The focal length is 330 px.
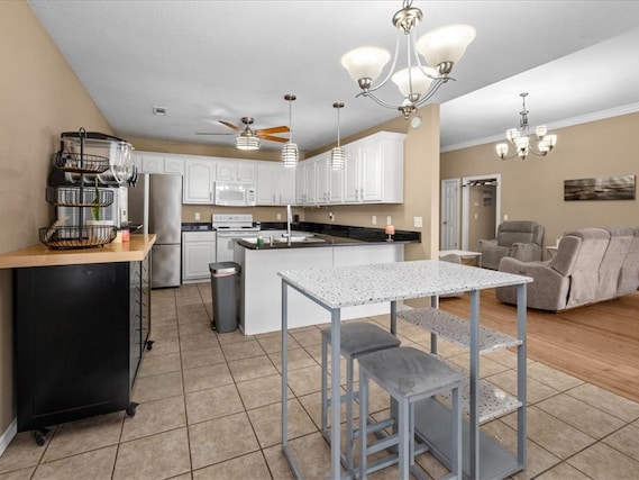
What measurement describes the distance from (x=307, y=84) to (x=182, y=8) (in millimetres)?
1451

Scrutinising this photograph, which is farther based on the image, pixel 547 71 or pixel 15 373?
pixel 547 71

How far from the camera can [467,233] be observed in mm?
7888

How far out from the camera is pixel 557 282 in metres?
3.97

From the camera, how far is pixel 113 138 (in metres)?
2.22

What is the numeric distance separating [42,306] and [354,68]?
6.82ft

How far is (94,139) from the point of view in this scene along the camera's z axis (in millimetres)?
2205

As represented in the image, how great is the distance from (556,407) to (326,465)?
62.0 inches

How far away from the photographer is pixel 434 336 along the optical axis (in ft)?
6.76

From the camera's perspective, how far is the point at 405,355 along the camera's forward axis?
1.40 m

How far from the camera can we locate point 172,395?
85.3 inches

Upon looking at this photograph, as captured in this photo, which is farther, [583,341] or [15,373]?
[583,341]

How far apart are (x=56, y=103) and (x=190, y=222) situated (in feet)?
12.3

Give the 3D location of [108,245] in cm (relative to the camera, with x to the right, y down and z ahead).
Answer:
(-137, 4, 205)

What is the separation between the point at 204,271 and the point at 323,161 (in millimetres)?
2784

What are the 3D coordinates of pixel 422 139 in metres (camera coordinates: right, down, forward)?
(1.24, -1.20, 3.98)

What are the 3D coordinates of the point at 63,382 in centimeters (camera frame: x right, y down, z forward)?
(-137, 76, 168)

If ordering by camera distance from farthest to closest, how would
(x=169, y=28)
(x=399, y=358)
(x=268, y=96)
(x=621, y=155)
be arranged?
(x=621, y=155), (x=268, y=96), (x=169, y=28), (x=399, y=358)

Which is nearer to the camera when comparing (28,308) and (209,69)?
(28,308)

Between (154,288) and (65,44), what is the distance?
348 centimetres

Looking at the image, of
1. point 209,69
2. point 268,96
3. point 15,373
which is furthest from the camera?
point 268,96

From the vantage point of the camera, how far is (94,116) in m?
3.74

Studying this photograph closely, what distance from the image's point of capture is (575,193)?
230 inches
